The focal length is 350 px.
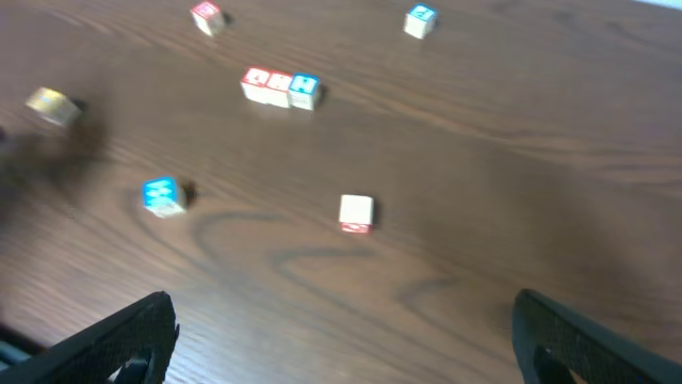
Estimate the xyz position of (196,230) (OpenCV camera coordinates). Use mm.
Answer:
(-156, 45, 382)

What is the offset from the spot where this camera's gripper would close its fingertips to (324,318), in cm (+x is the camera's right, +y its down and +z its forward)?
(-1.3, 9.1, 24.5)

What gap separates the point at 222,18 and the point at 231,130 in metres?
0.19

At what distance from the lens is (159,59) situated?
496 mm

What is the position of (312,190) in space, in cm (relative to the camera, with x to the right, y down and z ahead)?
(-2.9, 0.0, 40.1)

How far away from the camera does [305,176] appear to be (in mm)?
409

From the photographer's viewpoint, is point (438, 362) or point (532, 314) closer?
point (532, 314)

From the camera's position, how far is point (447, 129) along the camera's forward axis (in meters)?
0.43

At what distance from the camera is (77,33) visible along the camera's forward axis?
0.52 m

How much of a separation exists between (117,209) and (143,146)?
0.09 m

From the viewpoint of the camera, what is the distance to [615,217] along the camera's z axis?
37.9cm

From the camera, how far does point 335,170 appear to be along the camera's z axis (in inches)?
16.20

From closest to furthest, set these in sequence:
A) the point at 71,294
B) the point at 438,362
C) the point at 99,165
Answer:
the point at 438,362 → the point at 71,294 → the point at 99,165

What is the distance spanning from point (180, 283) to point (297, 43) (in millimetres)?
360

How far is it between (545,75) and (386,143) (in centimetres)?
24.9

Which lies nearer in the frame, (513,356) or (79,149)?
(513,356)

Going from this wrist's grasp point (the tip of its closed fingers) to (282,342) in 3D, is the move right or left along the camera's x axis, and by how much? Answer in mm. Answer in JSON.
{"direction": "left", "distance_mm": 53}

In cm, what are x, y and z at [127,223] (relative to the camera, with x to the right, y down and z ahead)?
(-23.8, 3.7, 38.7)

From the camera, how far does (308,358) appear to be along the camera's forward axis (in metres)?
0.33

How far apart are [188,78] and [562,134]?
19.62 inches

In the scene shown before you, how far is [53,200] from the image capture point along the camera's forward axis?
0.40 metres

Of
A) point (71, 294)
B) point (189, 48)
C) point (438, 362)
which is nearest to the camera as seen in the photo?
point (438, 362)

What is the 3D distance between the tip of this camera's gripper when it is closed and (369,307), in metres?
0.26

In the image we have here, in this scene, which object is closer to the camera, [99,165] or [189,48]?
[99,165]

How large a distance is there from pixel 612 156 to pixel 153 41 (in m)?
0.64

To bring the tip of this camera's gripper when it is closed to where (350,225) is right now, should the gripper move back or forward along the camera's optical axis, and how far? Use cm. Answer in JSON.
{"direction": "forward", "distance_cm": 26.6}

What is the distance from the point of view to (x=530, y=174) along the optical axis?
404mm
